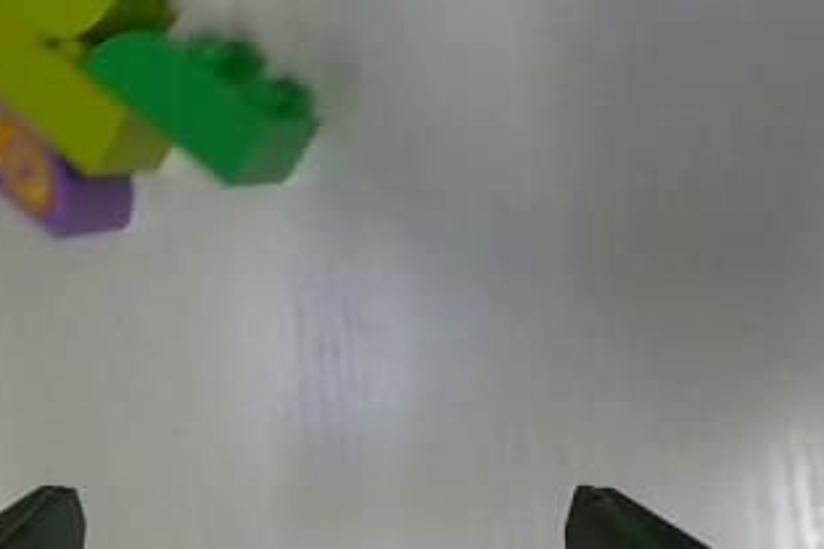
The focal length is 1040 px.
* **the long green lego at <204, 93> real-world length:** 4.9 cm.
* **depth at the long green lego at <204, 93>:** 23.4 cm.
